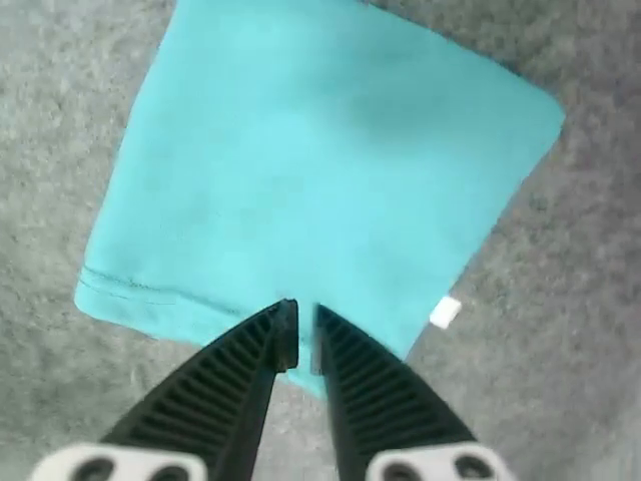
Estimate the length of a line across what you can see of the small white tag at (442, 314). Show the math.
Physical span ~ 1.6 cm
Edge pixels: (435, 325), (454, 299)
Span in pixels = sqrt((454 - 435)**2 + (325 - 299)**2) = 32 px
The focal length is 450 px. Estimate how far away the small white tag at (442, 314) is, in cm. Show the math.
Distance = focal length * physical span / span in pixels = 450 * 1.6 / 32 = 22.5 cm
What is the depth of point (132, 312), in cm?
23.2
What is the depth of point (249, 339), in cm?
11.3
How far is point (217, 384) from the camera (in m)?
0.095
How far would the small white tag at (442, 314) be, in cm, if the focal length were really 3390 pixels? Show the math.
Distance = focal length * physical span / span in pixels = 3390 * 1.6 / 32 = 169.5 cm
